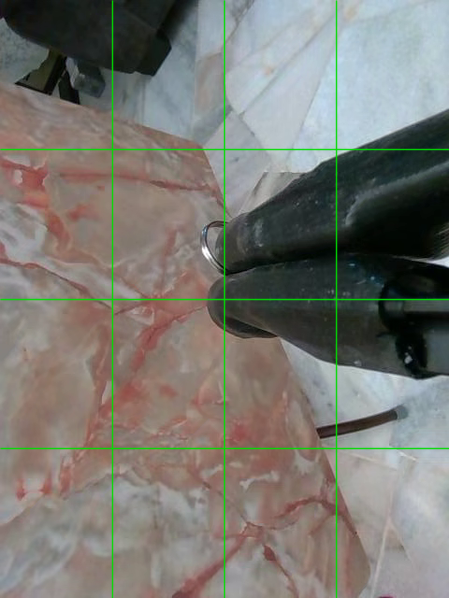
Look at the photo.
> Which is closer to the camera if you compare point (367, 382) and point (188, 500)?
I'd say point (188, 500).
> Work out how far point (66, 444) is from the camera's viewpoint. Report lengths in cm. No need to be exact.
39 centimetres, roughly.
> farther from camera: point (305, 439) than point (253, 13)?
No
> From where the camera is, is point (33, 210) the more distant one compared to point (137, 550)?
Yes
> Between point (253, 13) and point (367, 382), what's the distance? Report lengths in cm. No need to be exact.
Just about 101 centimetres.
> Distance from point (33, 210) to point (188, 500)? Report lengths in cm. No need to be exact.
I get 42 centimetres.
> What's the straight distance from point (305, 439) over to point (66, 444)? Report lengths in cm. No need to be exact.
Roughly 38 centimetres in a straight line.
